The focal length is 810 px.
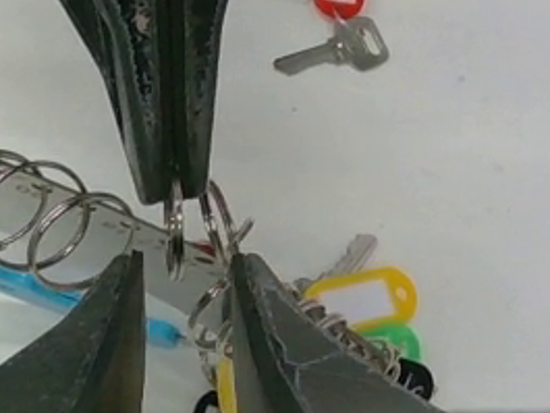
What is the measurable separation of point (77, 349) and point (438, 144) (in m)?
0.27

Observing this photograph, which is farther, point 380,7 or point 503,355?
point 380,7

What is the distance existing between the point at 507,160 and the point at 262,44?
4.51 inches

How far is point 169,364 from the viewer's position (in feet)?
0.92

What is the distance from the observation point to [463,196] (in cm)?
33.9

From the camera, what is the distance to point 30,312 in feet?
0.90

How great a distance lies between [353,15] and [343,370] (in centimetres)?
28.1

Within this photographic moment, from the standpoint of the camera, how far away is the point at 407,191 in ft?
1.09

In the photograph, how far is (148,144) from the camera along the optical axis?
146 mm

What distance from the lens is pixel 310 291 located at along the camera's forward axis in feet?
0.99

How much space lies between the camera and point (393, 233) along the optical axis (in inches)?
12.78

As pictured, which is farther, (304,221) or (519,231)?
(519,231)

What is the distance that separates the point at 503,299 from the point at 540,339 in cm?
2.0

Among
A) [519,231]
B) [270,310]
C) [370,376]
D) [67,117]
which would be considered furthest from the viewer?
[519,231]

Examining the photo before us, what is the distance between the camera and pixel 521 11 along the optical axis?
385mm

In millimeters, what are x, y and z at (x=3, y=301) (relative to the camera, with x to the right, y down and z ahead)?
(-94, 33, 273)

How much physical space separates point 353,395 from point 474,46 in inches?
12.17

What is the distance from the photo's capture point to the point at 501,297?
328mm

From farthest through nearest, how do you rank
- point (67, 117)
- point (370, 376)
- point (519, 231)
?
point (519, 231), point (67, 117), point (370, 376)

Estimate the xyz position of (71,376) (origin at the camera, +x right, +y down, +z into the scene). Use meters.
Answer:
(-0.022, 0.019, 0.087)

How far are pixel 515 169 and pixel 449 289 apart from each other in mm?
66

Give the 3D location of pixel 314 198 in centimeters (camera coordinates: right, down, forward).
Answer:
(1.5, -0.3, 32.0)

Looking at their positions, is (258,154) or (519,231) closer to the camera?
(258,154)
